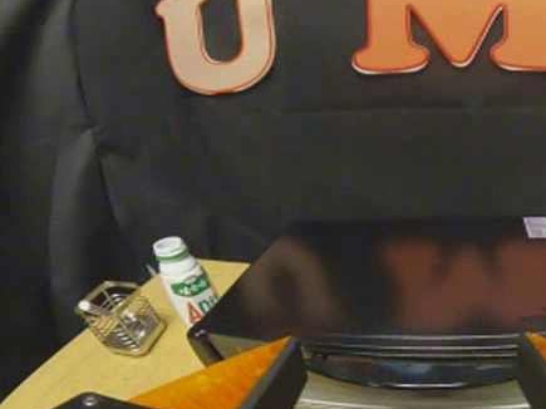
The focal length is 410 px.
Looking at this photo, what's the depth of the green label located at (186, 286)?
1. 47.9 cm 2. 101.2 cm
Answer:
1. 47.9 cm
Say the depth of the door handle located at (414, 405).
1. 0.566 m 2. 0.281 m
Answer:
2. 0.281 m
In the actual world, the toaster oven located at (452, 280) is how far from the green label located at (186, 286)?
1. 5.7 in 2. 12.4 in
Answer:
2. 12.4 in
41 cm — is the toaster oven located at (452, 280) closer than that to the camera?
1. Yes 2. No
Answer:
1. Yes
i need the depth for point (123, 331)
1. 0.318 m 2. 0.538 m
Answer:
2. 0.538 m
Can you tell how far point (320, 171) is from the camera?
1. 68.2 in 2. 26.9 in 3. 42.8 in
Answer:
2. 26.9 in
